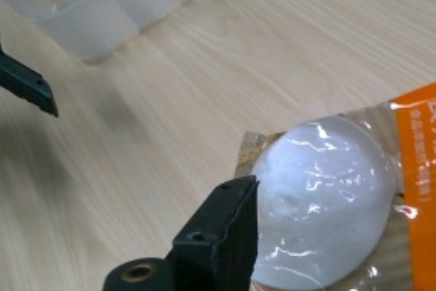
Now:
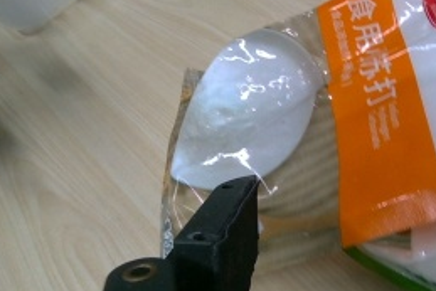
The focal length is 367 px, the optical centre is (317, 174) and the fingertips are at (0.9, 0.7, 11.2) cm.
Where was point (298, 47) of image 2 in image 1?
[372, 143]
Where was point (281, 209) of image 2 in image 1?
out of view
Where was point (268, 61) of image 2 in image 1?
[339, 152]
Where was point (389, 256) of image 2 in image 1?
out of view
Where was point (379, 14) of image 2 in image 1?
out of view
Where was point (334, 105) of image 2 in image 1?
[409, 219]
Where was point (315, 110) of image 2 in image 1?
[389, 221]
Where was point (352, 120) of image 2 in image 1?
[429, 241]
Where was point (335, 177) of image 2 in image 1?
out of view
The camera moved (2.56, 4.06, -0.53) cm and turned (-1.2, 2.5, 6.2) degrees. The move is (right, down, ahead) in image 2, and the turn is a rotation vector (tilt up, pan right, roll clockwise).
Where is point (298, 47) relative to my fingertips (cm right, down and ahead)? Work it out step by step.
Same point in image 1: (372, 143)
Lens distortion: small
Without the rotation = (372, 143) rotated by (1.2, -2.5, -6.2) degrees = (352, 131)
Shift in y = 131 - 47 = 84 px
Pixels from centre = 131 - 174 = -43 px
Depth = (focal length * move down - pixels from centre * move ahead) / shift = (367 * 4.06 - (-43) * (-0.53)) / 84 = (1490.02 - 22.79) / 84 = 1467.23 / 84 = 17.5 cm
Right of the camera = (x - centre x) * depth / focal length = (298 - 317) * 17.5 / 367 = -0.9 cm
Down from the camera = (y - centre y) * depth / focal length = (47 - 174) * 17.5 / 367 = -6.1 cm
Offset = (right, down, depth) - fingertips = (-0.9, -6.1, 17.5) - (0.9, 0.7, 11.2) = (-1.8, -6.8, 6.3) cm
Between the fingers? no
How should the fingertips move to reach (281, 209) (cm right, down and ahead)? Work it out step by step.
Same point in image 1: out of view, so can't triangulate
Depth ≈ 14.7 cm
Right of the camera = (x - centre x) * depth / focal length = (281 - 317) * 14.7 / 367 = -1.4 cm
Down from the camera = (y - centre y) * depth / focal length = (209 - 174) * 14.7 / 367 = 1.4 cm
Offset = (right, down, depth) - fingertips = (-1.4, 1.4, 14.7) - (0.9, 0.7, 11.2) = (-2.3, 0.7, 3.5) cm
Between the fingers? no
